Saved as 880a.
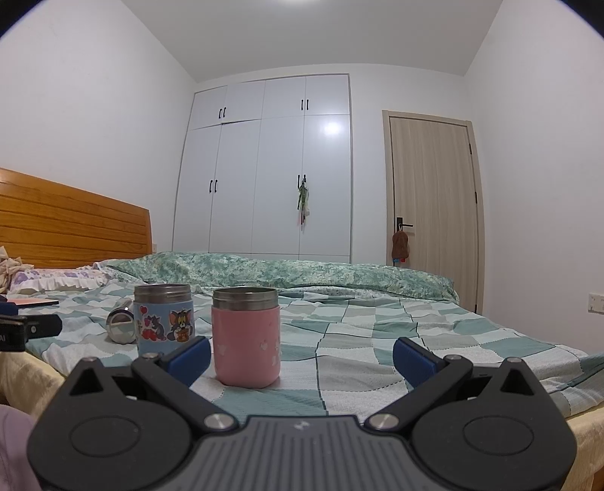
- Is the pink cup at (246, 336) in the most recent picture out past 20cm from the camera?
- yes
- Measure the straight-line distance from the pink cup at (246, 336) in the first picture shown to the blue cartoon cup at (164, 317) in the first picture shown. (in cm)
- Close to 10cm.
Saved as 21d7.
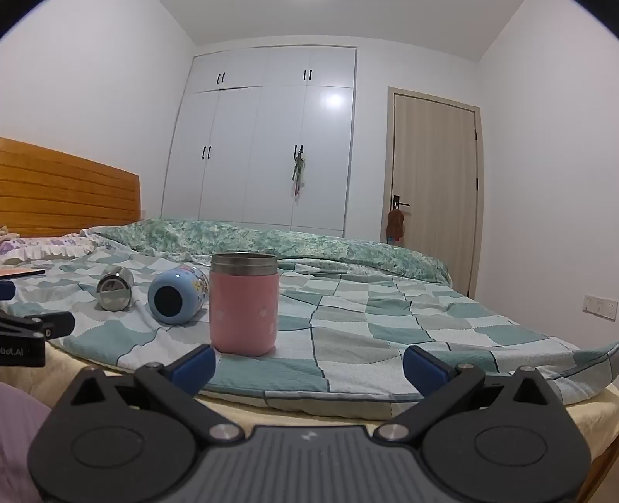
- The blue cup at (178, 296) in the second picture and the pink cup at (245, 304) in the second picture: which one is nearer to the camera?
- Looks like the pink cup.
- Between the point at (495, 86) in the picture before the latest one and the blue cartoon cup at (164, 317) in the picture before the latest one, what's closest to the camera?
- Should be the blue cartoon cup at (164, 317) in the picture before the latest one.
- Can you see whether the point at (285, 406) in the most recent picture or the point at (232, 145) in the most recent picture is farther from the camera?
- The point at (232, 145) in the most recent picture is further.
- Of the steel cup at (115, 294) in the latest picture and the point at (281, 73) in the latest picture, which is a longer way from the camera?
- It's the point at (281, 73) in the latest picture.
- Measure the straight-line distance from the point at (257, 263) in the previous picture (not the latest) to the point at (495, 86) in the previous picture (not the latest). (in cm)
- Just about 247cm.
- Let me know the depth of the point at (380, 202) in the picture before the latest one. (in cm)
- Approximately 233cm.
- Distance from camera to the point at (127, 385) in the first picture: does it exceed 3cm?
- yes
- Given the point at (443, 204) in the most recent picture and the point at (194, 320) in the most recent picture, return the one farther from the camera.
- My answer is the point at (443, 204) in the most recent picture.
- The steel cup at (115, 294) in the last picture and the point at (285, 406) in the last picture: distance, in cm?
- Straight line: 36cm.
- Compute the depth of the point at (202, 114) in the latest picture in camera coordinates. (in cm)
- It's roughly 236cm from the lens.
